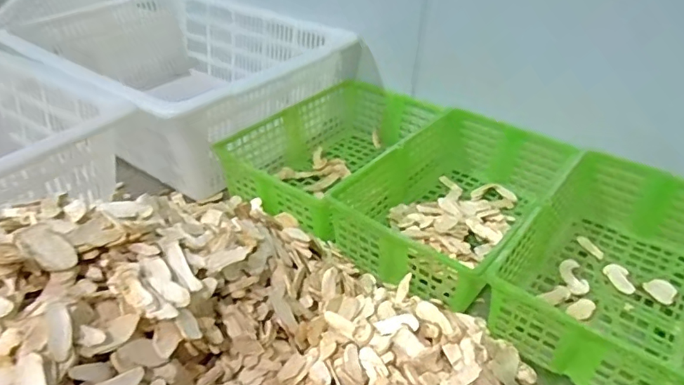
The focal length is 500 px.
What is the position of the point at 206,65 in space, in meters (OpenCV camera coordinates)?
(-0.313, -0.294, 1.163)

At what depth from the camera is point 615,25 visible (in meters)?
0.699

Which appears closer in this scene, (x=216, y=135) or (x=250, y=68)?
(x=216, y=135)

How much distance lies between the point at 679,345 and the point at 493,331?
21.1cm

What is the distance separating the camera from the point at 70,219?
0.469 meters

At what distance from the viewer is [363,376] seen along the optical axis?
1.608 ft

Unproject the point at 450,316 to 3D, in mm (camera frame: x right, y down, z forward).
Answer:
(117, 132, 539)

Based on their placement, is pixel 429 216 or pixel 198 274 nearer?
pixel 198 274

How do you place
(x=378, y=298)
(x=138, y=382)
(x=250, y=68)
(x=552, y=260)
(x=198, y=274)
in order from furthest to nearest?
(x=250, y=68) > (x=552, y=260) > (x=378, y=298) > (x=198, y=274) > (x=138, y=382)

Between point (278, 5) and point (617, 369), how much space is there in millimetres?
932

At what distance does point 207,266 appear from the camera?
1.536 ft

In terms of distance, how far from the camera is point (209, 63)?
1.152 m

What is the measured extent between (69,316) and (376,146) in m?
0.663

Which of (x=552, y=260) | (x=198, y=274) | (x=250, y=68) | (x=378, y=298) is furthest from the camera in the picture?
(x=250, y=68)

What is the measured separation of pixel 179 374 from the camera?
430mm

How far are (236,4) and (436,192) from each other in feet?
2.081

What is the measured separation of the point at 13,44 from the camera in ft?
2.748

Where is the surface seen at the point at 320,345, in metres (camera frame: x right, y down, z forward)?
(-0.022, 0.158, 0.522)

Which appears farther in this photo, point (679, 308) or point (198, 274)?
point (679, 308)

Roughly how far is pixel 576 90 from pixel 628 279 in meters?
0.312

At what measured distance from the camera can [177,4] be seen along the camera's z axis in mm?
1133

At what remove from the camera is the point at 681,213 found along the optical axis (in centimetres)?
69.5

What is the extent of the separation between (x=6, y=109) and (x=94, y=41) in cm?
30.2
